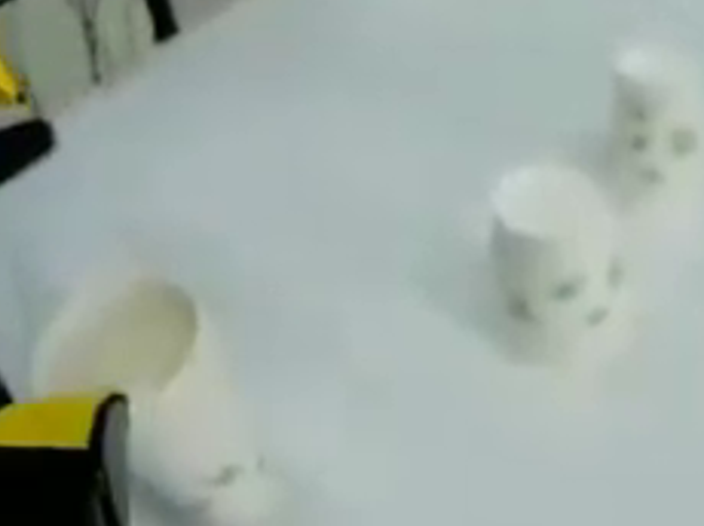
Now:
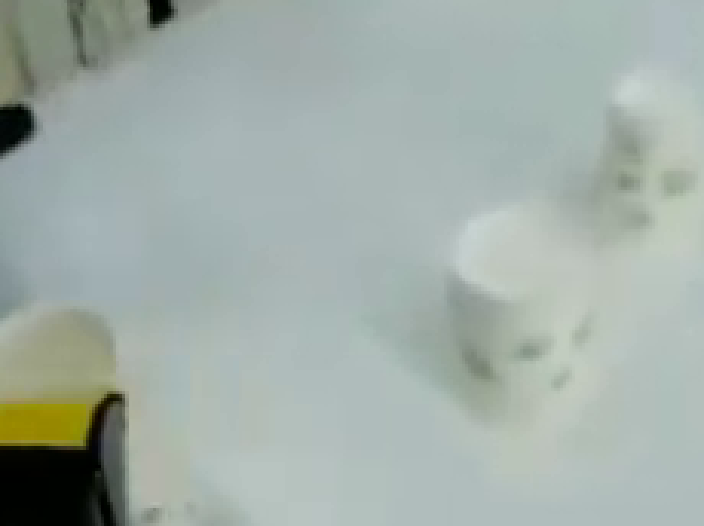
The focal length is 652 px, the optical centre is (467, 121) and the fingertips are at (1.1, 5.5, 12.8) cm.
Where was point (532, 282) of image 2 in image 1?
[567, 223]
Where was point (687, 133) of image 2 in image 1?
[690, 99]
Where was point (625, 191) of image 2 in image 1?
[638, 151]
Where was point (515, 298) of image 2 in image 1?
[554, 237]
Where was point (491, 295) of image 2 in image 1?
[532, 235]
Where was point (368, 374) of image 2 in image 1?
[414, 329]
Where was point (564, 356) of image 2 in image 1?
[599, 295]
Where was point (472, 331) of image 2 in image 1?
[514, 274]
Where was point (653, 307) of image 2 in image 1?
[670, 254]
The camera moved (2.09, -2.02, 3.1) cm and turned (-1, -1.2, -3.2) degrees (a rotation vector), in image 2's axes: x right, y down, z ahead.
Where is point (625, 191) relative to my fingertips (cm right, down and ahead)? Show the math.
In image 1: (638, 151)
Lens distortion: small
With the camera's turn undone = (638, 151) rotated by (1, 1.2, 3.2) degrees = (651, 150)
Parallax in y = 150 − 191 = -41 px
Pixels from centre = 150 − 121 = 29 px
Depth = (focal length × move down − pixels from centre × move ahead) / parallax = (652 × (-2.02) − 29 × 3.1) / (-41) = (-1317.04 − 89.9) / (-41) = -1406.94 / (-41) = 34.3 cm
Right of the camera ≈ 8.6 cm
Down from the camera ≈ 3.8 cm
Offset = (right, down, depth) − fingertips = (8.6, 3.8, 34.3) − (1.1, 5.5, 12.8) = (7.5, -1.7, 21.5) cm
Would closing now pinch that exact spot? no
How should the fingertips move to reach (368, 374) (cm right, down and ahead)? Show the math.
In image 1: (414, 329)
Lens distortion: too large to triangulate
Depth by eye ≈ 29.1 cm
Right of the camera ≈ -4.7 cm
Down from the camera ≈ 12.1 cm
Offset = (right, down, depth) − fingertips = (-4.7, 12.1, 29.1) − (1.1, 5.5, 12.8) = (-5.8, 6.6, 16.3) cm
Would closing now pinch that exact spot? no
